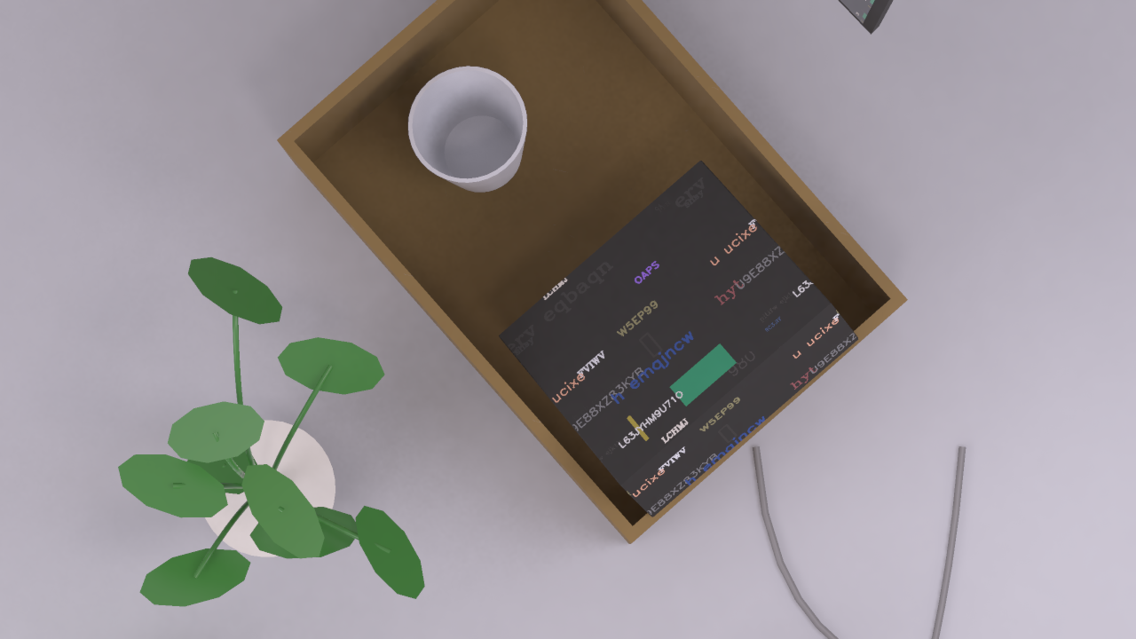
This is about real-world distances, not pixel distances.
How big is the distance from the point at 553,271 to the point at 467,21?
19.7 centimetres

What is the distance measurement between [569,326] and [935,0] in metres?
0.404

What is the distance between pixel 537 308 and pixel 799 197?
203 millimetres

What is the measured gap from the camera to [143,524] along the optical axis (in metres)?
2.889

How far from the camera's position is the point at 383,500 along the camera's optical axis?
2889mm

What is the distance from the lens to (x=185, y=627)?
113.53 inches

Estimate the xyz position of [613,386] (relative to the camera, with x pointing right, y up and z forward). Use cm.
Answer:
(3.2, -4.7, 270.8)

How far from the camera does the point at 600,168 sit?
290.0 centimetres

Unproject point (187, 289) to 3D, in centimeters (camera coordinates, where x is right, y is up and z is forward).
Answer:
(-28.5, 2.2, 289.9)

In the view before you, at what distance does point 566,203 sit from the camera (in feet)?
9.509

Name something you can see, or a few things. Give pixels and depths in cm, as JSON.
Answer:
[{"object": "cup", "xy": [469, 128], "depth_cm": 286.2}]

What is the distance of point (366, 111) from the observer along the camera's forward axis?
9.447ft

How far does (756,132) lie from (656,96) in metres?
0.186

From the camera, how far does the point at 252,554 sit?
2.797 m

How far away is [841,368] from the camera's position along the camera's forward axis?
2.892m
